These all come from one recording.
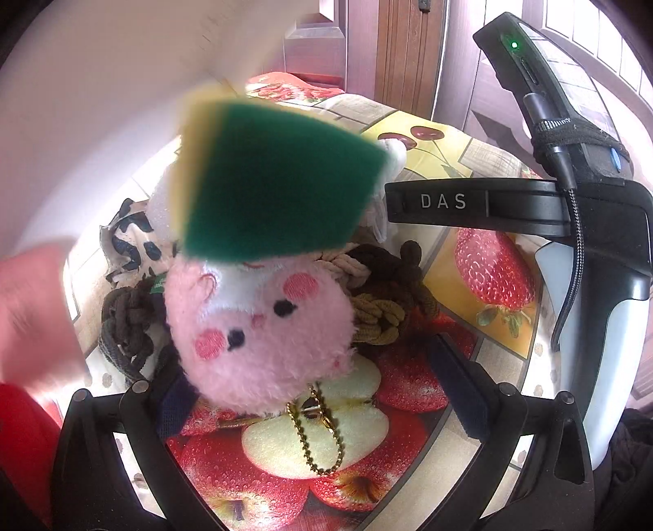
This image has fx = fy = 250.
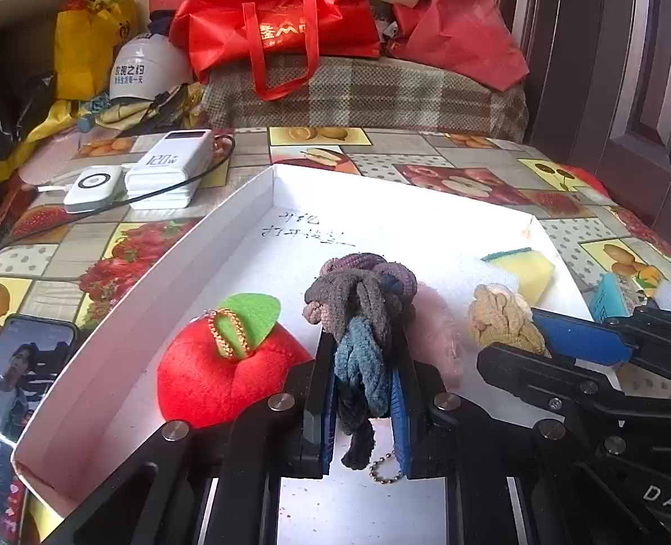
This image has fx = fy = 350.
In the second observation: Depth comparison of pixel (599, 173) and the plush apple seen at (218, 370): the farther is pixel (599, 173).
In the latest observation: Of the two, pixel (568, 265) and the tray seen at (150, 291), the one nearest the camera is the tray seen at (150, 291).
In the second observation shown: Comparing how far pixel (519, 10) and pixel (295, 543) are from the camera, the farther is pixel (519, 10).
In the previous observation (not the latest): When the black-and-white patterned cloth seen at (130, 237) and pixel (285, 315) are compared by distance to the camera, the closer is pixel (285, 315).
